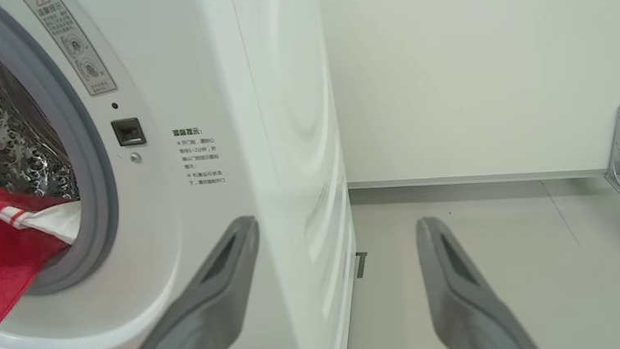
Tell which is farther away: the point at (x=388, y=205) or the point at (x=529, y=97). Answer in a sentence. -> The point at (x=388, y=205) is the farther one.
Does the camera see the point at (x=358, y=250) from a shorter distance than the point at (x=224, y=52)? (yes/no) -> No
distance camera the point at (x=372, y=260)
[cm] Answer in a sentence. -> Its depth is about 86.1 cm.
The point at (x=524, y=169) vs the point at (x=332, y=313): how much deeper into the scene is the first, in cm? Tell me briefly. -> Estimated 36.5 cm.
